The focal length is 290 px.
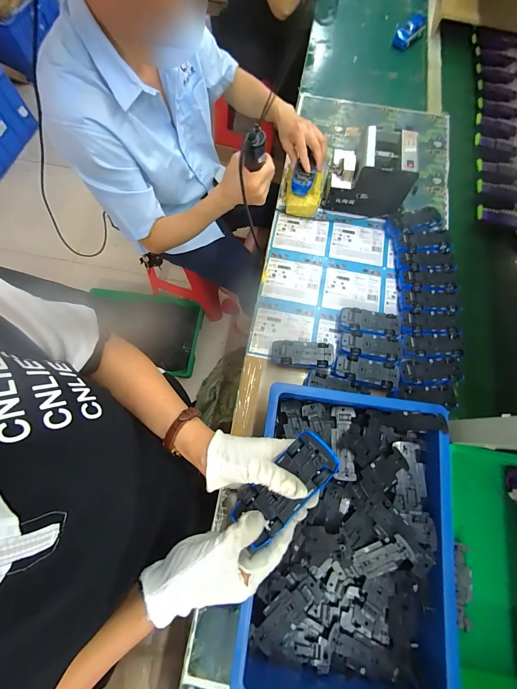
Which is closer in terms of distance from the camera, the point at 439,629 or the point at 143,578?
the point at 143,578

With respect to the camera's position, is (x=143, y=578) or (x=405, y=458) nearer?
(x=143, y=578)

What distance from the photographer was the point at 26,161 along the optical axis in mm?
1705

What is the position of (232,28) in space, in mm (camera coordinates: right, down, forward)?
(-117, -1448, 1329)

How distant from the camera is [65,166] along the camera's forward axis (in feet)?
5.39

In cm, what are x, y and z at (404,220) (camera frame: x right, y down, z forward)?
(35.9, -30.5, 71.6)

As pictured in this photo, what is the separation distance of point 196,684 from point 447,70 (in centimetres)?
173.3

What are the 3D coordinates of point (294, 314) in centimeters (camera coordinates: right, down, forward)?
(8.3, -7.1, 67.5)

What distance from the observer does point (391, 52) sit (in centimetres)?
99.3

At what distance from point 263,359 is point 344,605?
1.446 feet

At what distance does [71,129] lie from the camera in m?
0.52

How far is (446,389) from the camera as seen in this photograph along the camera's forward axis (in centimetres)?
58.8

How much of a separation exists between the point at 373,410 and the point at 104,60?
0.77 meters

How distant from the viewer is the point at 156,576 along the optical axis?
0.950 feet

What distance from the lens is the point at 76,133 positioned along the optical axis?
1.723ft

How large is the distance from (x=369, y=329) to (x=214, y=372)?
719mm

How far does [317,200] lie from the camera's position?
72.3 centimetres

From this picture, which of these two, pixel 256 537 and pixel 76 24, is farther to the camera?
pixel 76 24

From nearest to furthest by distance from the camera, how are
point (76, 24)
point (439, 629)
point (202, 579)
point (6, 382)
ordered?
point (6, 382), point (202, 579), point (439, 629), point (76, 24)

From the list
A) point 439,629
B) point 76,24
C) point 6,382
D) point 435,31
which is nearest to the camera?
point 6,382

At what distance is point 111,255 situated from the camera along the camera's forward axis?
4.970 ft

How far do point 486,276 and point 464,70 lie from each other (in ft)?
2.39

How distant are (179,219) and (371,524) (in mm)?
706
